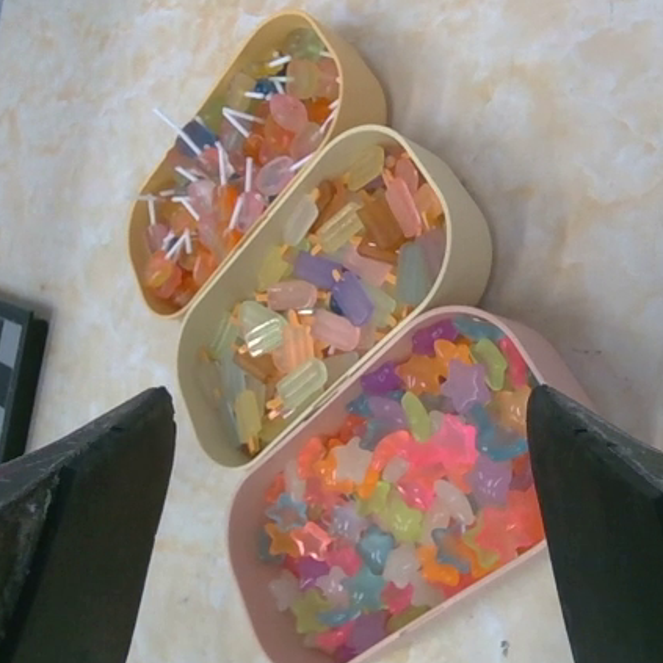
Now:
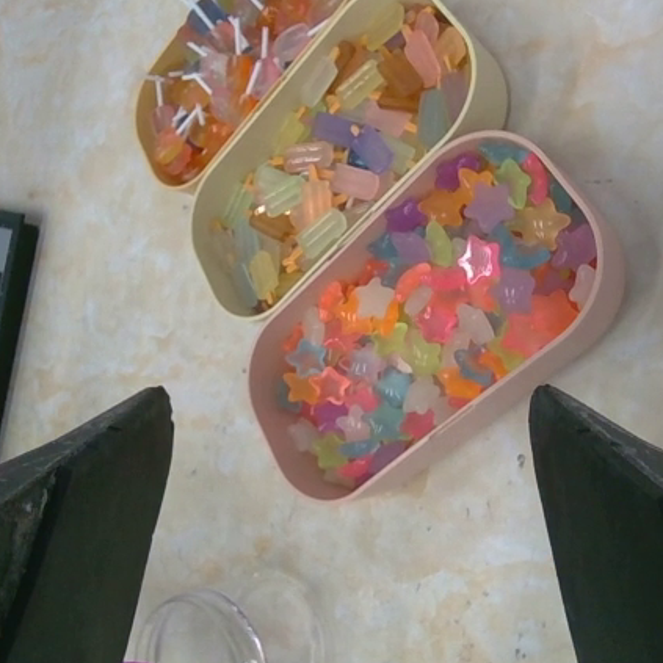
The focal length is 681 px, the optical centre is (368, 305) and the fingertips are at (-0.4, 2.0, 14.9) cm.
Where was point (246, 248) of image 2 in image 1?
[232, 384]
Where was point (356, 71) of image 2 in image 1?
[337, 213]
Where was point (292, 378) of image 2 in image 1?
[273, 529]
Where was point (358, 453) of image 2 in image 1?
[337, 623]
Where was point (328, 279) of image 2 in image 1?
[309, 434]
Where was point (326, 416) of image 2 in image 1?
[308, 571]
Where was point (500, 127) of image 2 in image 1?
[481, 290]
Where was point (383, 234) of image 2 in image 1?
[361, 396]
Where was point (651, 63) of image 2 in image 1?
[643, 226]
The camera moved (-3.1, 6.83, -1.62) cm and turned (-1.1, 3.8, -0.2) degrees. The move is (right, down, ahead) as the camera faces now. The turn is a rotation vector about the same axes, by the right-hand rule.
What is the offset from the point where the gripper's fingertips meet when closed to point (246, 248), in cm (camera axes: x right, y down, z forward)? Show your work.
In image 1: (232, 384)
Lens distortion: small
Corrected for the turn = (232, 384) rotated by (1.1, -3.8, 0.2) degrees = (184, 371)
Shift in y = 371 - 248 = 123 px
Pixels from centre = 371 - 305 = 66 px
Depth = (focal length · move down - pixels from centre · move ahead) / shift = (681 · 6.83 - 66 · (-1.62)) / 123 = (4651.23 - (-106.92)) / 123 = 4758.15 / 123 = 38.7 cm
Right of the camera = (x - centre x) · depth / focal length = (246 - 368) · 38.7 / 681 = -6.9 cm
Down from the camera = (y - centre y) · depth / focal length = (248 - 305) · 38.7 / 681 = -3.2 cm
Offset = (right, down, depth) - fingertips = (-6.9, -3.2, 38.7) - (-0.4, 2.0, 14.9) = (-6.5, -5.2, 23.8) cm
Is that point where the fingertips would close? no
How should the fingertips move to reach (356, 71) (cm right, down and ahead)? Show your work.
In image 1: (337, 213)
Lens distortion: small
Corrected for the turn = (337, 213) rotated by (1.1, -3.8, 0.2) degrees = (292, 199)
Shift in y = 199 - 71 = 128 px
Pixels from centre = 199 - 305 = -106 px
Depth = (focal length · move down - pixels from centre · move ahead) / shift = (681 · 6.83 - (-106) · (-1.62)) / 128 = (4651.23 - 171.72) / 128 = 4479.51 / 128 = 35.0 cm
Right of the camera = (x - centre x) · depth / focal length = (356 - 368) · 35.0 / 681 = -0.6 cm
Down from the camera = (y - centre y) · depth / focal length = (71 - 305) · 35.0 / 681 = -12.0 cm
Offset = (right, down, depth) - fingertips = (-0.6, -12.0, 35.0) - (-0.4, 2.0, 14.9) = (-0.2, -14.0, 20.1) cm
Is that point where the fingertips would close? no
